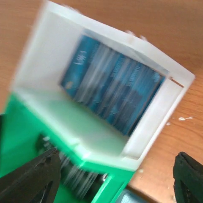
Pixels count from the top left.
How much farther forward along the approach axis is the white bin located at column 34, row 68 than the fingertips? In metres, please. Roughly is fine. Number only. 0.14
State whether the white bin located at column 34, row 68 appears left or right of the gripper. left
